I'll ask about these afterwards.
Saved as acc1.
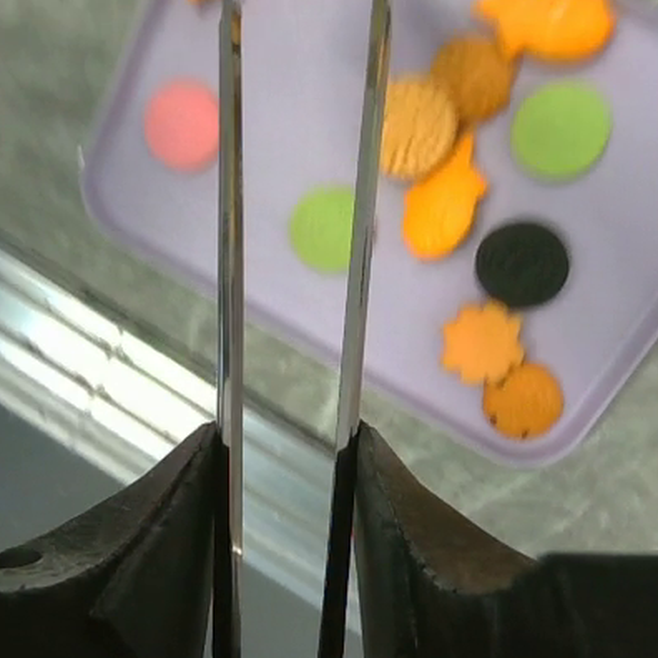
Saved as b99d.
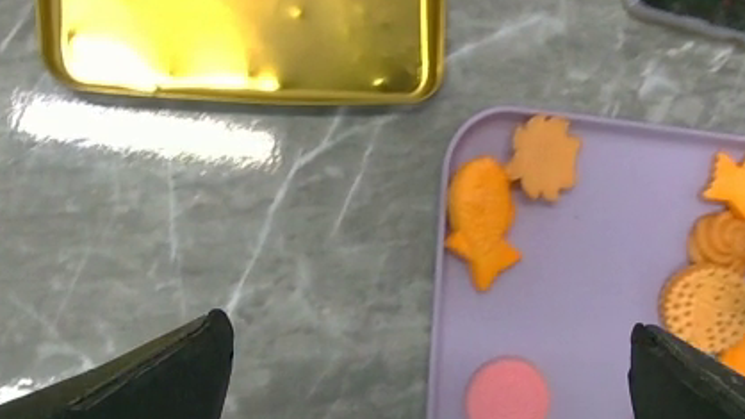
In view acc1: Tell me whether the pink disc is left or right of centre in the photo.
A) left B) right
A
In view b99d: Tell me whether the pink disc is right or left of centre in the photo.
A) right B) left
A
